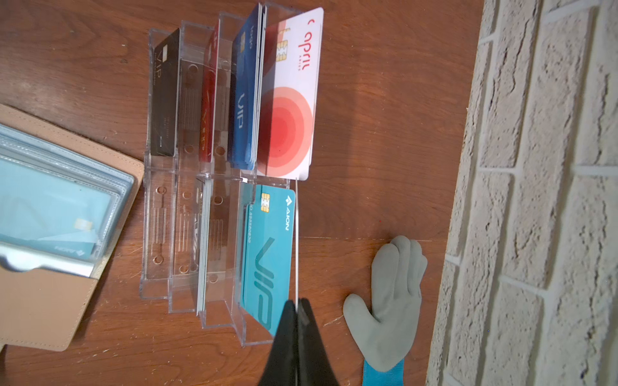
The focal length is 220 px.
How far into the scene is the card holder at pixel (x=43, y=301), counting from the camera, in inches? 6.9 inches.
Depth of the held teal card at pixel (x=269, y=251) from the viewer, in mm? 146 millimeters.
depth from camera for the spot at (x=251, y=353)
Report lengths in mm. 249 millimeters.
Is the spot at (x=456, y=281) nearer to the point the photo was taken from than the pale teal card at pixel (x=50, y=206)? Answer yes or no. No.
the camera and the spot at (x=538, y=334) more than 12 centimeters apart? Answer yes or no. Yes.
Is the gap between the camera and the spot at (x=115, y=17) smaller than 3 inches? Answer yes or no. No.
